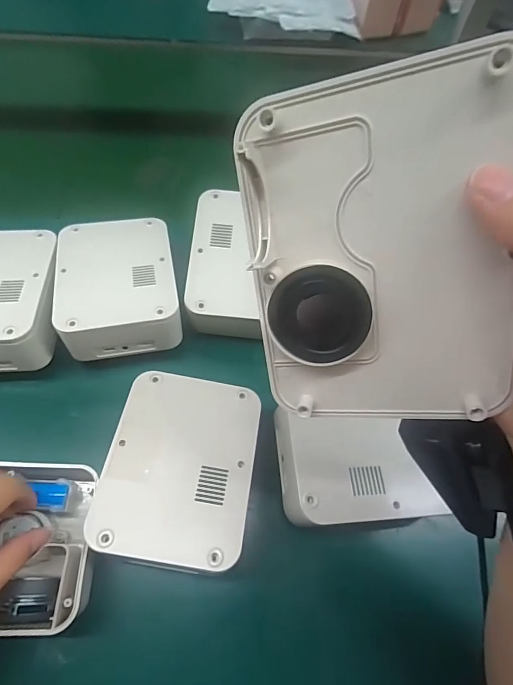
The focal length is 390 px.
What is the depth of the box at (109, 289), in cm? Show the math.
Opposite edges: (116, 220), (116, 356)
Real span ≈ 12.1 cm
Span in the image = 356 - 220 = 136 px
Distance = focal length · real span / span in the image = 390 · 12.1 / 136 = 34.7 cm
